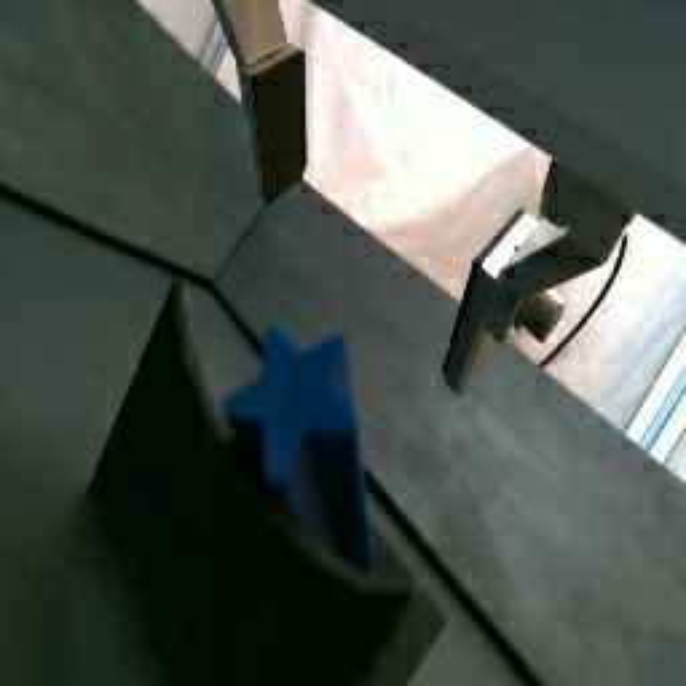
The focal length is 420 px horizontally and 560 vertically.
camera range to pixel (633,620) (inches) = 11
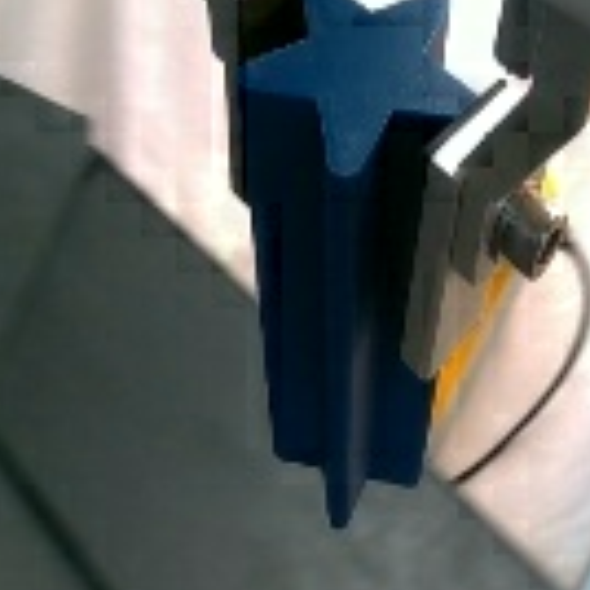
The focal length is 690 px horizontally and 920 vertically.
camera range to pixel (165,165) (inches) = 27
